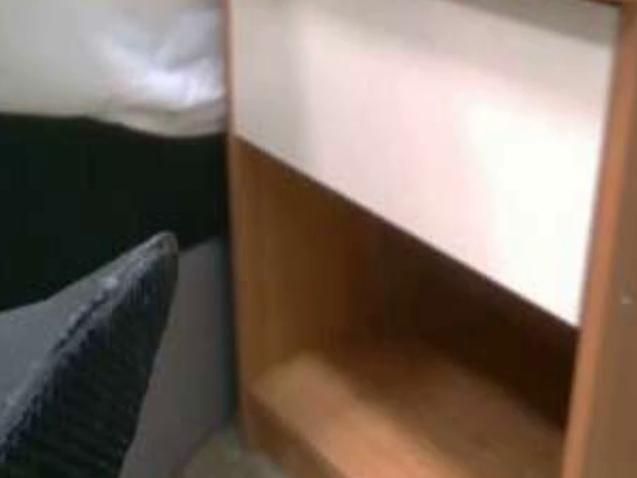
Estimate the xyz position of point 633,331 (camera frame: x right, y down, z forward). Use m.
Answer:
(0.207, 0.045, 0.430)

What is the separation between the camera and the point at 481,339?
2.631ft

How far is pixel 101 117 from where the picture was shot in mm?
588

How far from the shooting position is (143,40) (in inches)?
23.41

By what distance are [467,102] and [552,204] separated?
7.5cm

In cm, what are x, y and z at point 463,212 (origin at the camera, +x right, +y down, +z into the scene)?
(9.7, -1.4, 45.6)

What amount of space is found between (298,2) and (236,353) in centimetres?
33.7

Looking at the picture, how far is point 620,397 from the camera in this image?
1.451 feet

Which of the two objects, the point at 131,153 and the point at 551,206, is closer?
the point at 551,206

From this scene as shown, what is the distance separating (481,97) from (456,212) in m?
0.065

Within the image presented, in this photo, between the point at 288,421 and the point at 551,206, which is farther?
the point at 288,421

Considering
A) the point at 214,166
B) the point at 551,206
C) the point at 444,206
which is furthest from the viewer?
the point at 214,166

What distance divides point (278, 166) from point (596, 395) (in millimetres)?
365

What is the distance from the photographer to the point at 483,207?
442mm

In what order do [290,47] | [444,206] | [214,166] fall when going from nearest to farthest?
[444,206], [290,47], [214,166]

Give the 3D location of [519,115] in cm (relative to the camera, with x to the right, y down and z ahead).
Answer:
(12.1, -5.6, 40.4)

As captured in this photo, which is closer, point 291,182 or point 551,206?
point 551,206

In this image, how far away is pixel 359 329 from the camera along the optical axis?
2.672 feet

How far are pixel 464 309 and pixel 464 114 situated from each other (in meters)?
0.438

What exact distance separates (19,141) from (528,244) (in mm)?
383

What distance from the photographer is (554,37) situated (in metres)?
0.376

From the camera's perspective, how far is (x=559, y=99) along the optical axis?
381 millimetres

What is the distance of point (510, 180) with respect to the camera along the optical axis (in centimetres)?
42.1
